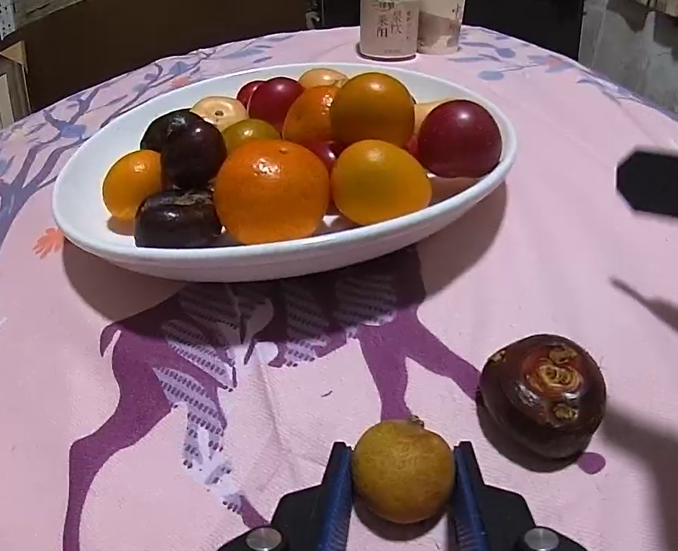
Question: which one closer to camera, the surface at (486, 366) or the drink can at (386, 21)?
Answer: The surface at (486, 366)

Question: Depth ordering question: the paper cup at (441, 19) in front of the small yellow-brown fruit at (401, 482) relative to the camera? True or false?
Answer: False

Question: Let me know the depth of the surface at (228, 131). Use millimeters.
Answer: ~208 millimeters

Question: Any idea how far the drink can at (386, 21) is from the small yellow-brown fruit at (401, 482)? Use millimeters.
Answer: ~466 millimeters

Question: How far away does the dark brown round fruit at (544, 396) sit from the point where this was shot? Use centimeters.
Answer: ~11.5 centimeters

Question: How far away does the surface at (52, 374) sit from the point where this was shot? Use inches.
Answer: ~6.0 inches

